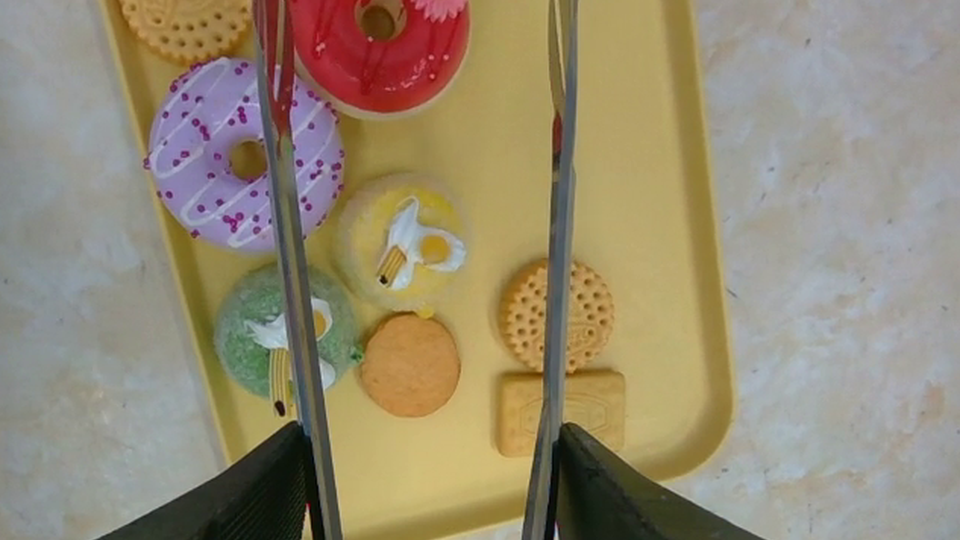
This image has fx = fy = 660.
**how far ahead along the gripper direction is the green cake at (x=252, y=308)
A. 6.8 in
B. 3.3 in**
B

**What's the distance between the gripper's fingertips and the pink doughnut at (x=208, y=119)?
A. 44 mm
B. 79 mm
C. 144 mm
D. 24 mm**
C

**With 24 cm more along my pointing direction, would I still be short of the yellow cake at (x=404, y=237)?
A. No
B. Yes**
A

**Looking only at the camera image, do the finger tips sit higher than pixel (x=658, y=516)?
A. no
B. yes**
B

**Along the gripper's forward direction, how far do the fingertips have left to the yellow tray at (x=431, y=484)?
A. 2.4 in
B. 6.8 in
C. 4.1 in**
A

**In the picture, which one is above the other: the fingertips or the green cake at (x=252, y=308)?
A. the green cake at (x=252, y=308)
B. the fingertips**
A

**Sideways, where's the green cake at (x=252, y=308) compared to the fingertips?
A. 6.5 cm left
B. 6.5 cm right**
A

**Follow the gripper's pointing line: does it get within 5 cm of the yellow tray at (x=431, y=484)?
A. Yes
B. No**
B

